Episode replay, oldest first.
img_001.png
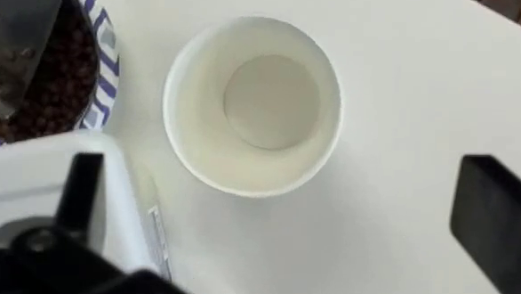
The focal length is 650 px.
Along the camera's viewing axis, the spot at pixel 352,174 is 42.4 cm out.
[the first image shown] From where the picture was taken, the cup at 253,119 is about 42.2 cm away.
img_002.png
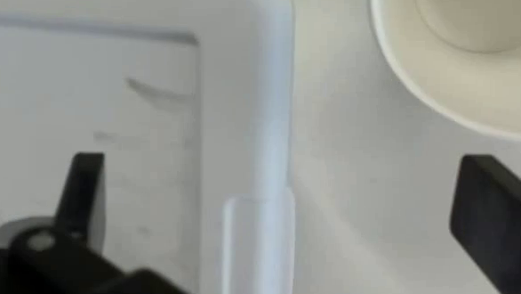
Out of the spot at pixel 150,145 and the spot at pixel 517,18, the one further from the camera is the spot at pixel 517,18.
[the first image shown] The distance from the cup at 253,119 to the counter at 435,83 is 11.1 cm.
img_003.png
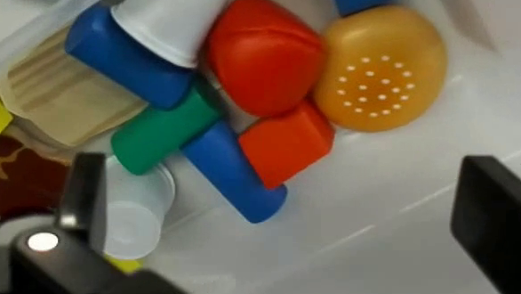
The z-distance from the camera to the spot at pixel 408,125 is 38.4 cm.
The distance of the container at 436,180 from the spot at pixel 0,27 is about 26.4 cm.
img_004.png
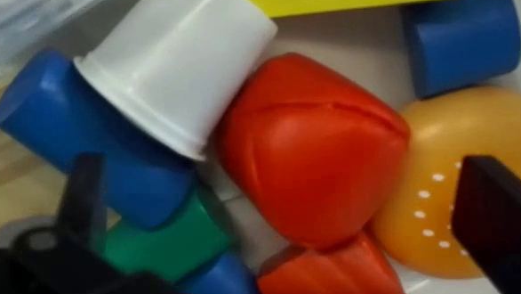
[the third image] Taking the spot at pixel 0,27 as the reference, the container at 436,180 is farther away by 7.0 cm.
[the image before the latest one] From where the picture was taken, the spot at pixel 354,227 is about 42.0 cm away.
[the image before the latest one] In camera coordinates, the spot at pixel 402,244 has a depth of 42.8 cm.
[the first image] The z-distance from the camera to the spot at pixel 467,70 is 41.2 cm.
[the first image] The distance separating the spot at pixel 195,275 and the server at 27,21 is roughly 20.0 cm.
